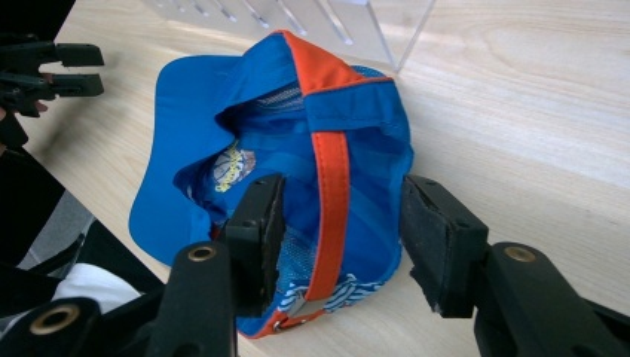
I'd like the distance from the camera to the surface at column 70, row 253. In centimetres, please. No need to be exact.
Estimated at 147 centimeters.
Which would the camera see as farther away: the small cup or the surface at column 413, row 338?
I can't spot any small cup.
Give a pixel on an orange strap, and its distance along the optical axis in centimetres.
column 332, row 194, 14 centimeters
